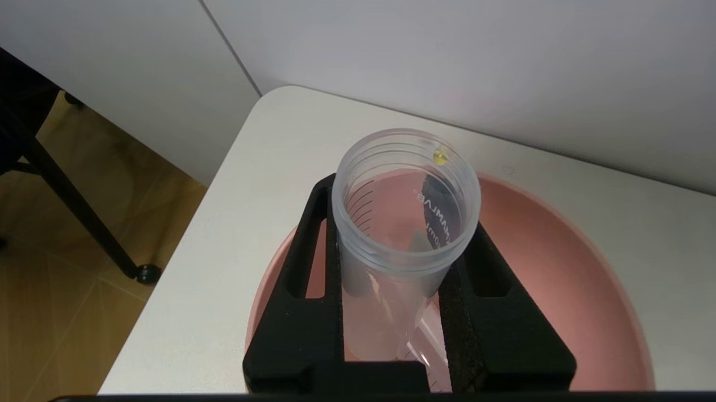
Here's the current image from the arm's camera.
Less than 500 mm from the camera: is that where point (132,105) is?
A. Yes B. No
A
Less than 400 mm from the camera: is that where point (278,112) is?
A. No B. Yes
B
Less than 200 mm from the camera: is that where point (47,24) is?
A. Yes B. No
B
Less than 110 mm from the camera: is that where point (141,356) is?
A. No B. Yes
A
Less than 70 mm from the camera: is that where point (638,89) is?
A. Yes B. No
B
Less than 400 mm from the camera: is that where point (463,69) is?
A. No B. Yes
B
